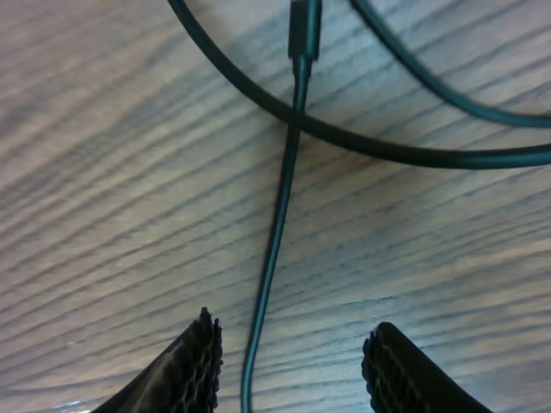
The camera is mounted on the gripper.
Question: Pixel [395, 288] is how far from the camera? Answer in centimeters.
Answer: Somewhere near 15.0 cm.

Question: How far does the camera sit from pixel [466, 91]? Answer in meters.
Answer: Roughly 0.129 m from the viewpoint.

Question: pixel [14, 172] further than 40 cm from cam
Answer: no

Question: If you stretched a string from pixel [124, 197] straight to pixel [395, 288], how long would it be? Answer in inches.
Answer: Best guess: 4.7 in.

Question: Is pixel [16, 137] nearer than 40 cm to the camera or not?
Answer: yes

